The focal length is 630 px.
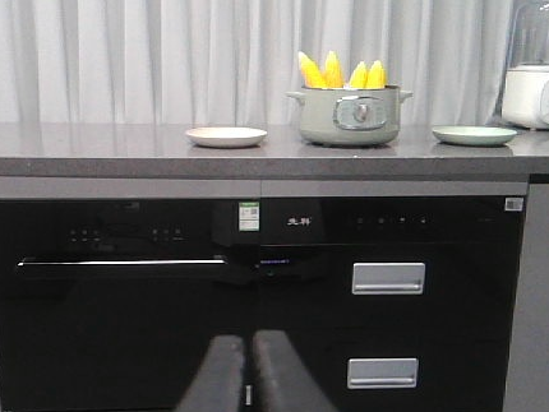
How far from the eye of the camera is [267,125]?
6.282ft

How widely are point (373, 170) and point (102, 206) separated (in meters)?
0.578

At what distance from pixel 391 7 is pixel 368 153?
69.3cm

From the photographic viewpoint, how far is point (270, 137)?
1638 mm

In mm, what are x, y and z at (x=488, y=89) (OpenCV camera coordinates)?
(652, -355, 1973)

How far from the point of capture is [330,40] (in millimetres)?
1887

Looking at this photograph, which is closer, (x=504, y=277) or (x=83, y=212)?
(x=83, y=212)

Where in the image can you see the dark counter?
(109, 143)

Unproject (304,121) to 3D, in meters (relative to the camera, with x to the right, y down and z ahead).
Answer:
(0.070, -0.198, 1.483)

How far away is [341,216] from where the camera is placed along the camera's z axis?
4.529 feet

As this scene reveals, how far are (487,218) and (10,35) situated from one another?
4.587 feet

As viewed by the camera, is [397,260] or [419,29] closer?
[397,260]

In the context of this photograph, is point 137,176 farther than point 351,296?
No

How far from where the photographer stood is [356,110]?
140.4 cm

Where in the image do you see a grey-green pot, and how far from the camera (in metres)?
(349, 116), 1.407 metres

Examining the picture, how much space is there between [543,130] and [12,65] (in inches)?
60.61

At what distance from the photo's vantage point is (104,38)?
6.039 ft

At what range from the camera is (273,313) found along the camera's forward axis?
1418mm

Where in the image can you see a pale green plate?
(474, 134)

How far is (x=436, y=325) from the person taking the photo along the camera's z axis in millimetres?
1467

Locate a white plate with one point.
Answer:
(225, 137)
